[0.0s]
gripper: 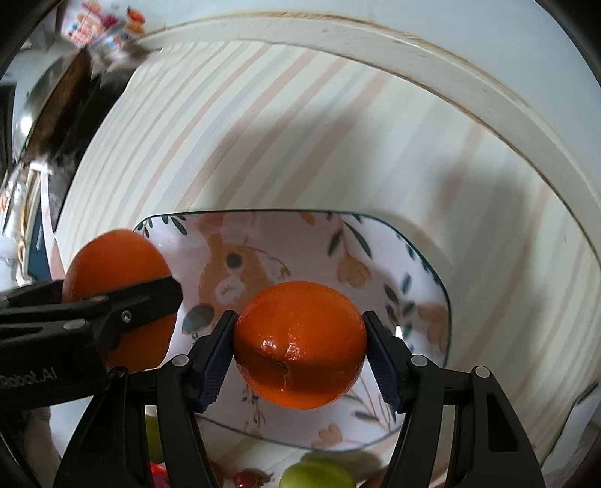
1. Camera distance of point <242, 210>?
14.6 cm
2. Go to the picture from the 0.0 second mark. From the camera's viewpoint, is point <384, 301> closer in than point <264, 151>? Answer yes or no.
yes
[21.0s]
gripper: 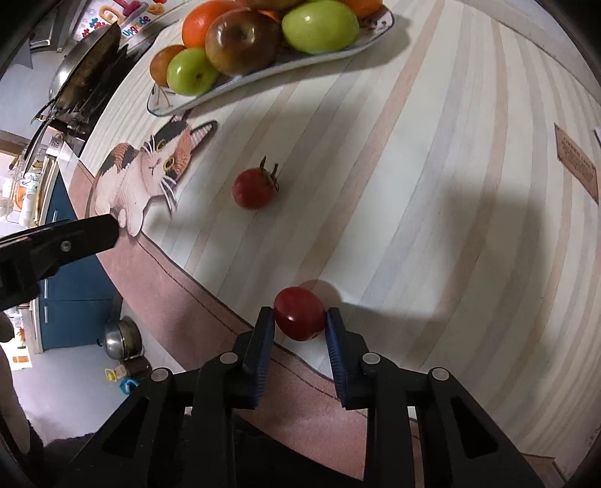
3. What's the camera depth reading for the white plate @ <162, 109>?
18.3 cm
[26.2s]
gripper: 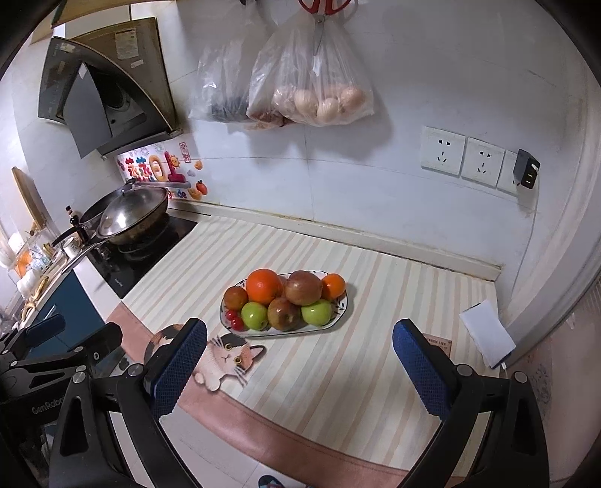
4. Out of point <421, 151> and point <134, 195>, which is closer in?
point <421, 151>
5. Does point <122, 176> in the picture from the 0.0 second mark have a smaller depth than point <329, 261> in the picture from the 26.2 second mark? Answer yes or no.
yes
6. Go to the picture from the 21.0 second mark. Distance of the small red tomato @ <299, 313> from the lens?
11.5 cm
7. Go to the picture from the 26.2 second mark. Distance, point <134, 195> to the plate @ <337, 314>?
74.4 cm
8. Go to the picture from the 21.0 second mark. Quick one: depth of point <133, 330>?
94.2 cm
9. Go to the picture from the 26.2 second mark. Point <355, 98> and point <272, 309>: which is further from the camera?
point <272, 309>
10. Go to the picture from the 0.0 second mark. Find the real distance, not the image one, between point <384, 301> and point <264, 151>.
12.3 cm
